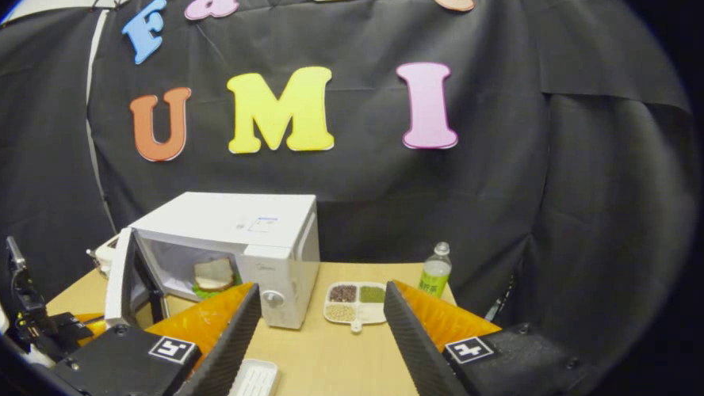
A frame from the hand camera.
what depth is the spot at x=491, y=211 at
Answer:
That's 79.9 centimeters.
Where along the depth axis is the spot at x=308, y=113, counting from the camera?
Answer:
That's 75.3 centimeters.
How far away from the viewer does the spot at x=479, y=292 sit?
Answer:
The depth is 93.6 centimeters.
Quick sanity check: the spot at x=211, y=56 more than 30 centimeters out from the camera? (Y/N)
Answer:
Y
